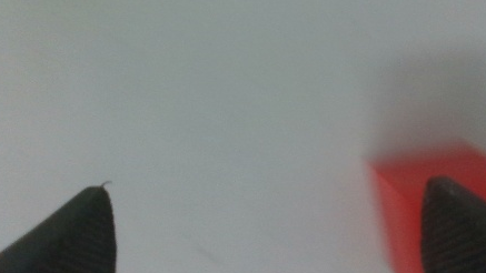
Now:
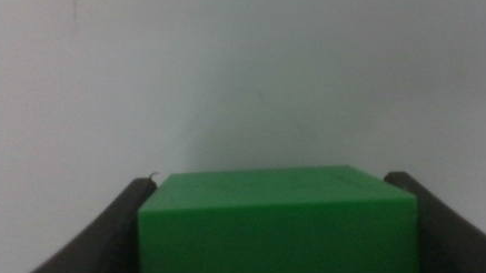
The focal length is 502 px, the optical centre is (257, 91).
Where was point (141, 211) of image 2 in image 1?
on the gripper
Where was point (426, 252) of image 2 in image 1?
on the gripper
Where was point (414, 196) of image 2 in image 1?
on the gripper
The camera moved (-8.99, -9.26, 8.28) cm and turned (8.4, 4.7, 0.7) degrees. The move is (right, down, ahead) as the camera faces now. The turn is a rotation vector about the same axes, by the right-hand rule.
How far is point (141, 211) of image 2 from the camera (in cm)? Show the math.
Match in image 1: it moves with the camera, so can't triangulate
Depth ≈ 9.4 cm
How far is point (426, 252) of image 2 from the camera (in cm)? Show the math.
Match in image 1: it moves with the camera, so can't triangulate
Depth ≈ 9.2 cm
